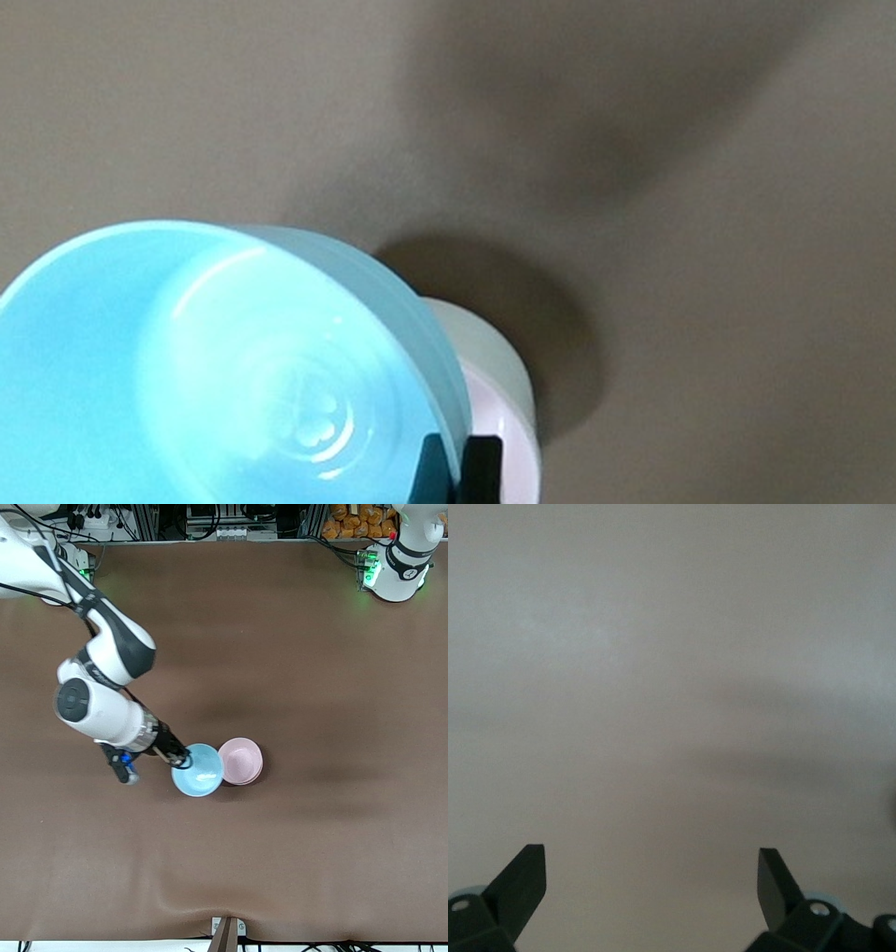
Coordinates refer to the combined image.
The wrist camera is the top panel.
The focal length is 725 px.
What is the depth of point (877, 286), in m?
0.265
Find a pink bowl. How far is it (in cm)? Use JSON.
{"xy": [510, 417], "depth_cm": 25.7}
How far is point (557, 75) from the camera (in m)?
0.257
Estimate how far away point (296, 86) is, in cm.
28.0
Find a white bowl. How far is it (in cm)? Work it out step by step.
Location: (486, 344)
Opposite edges: (463, 309), (540, 495)
Span in pixels = √((540 - 463)² + (495 - 309)²) = 201 px
True span ≈ 7.9 cm
Depth = focal length · true span / span in pixels = 725 · 7.9 / 201 = 28.5 cm
